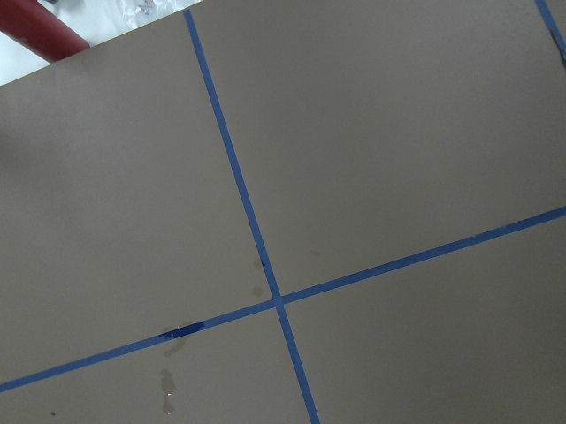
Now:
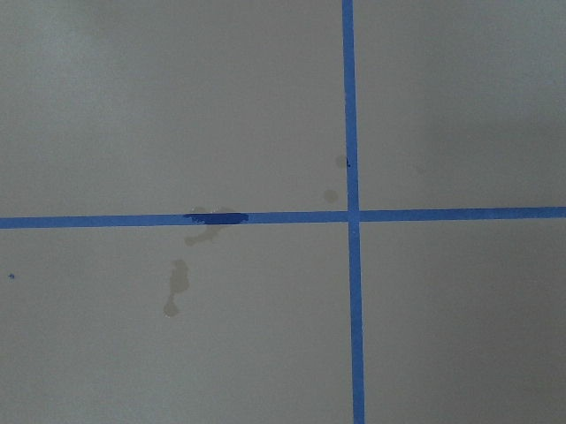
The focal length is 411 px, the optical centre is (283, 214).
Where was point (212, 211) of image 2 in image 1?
[177, 327]
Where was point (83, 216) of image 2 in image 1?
[90, 356]
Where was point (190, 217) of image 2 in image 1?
[163, 336]
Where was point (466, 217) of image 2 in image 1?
[360, 279]
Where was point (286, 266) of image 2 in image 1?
[241, 353]
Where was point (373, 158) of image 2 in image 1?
[280, 254]
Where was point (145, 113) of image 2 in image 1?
[112, 269]
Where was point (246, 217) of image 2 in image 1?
[202, 324]
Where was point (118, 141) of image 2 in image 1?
[99, 295]
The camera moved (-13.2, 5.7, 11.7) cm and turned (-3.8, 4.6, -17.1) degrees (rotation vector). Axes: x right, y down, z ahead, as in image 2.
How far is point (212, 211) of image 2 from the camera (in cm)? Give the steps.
Same point in image 1: (177, 327)
Lens distortion: small
With the camera's turn undone = (177, 327) rotated by (3.8, -4.6, 17.1) degrees = (118, 260)
Parallax in x = 118 - 212 = -94 px
Pixels from centre = 118 - 283 = -165 px
Depth = (focal length · move right - pixels from centre · move ahead) / parallax = (411 · (-13.2) - (-165) · 11.7) / (-94) = (-5425.2 - (-1930.5)) / (-94) = -3494.7 / (-94) = 37.2 cm
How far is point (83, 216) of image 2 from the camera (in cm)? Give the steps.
Same point in image 1: (90, 356)
Lens distortion: small
With the camera's turn undone = (90, 356) rotated by (3.8, -4.6, 17.1) degrees = (21, 263)
Parallax in x = 21 - 83 = -62 px
Pixels from centre = 21 - 283 = -262 px
Depth = (focal length · move right - pixels from centre · move ahead) / parallax = (411 · (-13.2) - (-262) · 11.7) / (-62) = (-5425.2 - (-3065.4)) / (-62) = -2359.8 / (-62) = 38.1 cm
